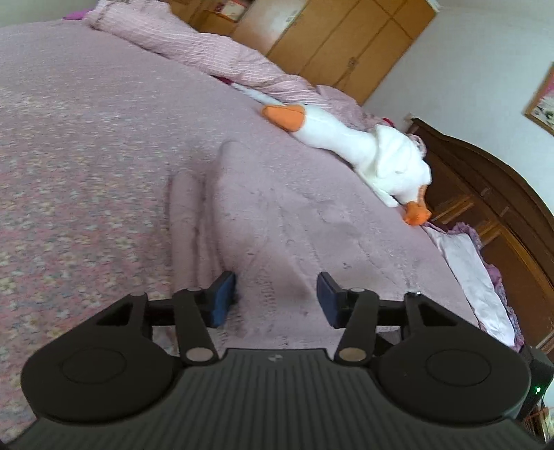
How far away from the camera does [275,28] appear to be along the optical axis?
6.856 ft

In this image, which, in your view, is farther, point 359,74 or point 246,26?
point 359,74

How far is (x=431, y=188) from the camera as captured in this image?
4.775ft

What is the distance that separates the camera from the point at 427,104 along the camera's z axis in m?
1.892

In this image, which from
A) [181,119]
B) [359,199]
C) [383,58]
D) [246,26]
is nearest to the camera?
[181,119]

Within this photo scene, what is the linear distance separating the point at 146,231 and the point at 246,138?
34.2cm

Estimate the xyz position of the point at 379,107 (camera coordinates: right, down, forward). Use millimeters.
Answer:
(1090, -1191, 2461)

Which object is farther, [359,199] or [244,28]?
[244,28]

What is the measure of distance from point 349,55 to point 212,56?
2.255 metres

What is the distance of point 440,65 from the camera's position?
180.9 cm

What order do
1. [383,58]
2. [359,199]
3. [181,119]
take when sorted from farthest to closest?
[383,58] → [359,199] → [181,119]

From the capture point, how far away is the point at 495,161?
45.78 inches

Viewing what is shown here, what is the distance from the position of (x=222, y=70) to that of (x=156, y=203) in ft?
2.391

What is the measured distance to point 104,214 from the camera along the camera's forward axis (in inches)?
6.66

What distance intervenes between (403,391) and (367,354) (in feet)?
0.057

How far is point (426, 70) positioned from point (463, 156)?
4.014ft

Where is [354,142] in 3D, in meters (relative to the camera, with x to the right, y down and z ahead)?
(0.262, -0.258, 0.837)

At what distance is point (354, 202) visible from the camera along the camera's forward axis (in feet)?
1.988

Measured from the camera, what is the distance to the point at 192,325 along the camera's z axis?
2.93 inches

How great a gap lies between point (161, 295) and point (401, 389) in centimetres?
15.5

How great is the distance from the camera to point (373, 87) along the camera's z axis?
258.9cm

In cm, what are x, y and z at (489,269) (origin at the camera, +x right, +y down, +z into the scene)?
(102.7, 25.0, 93.2)
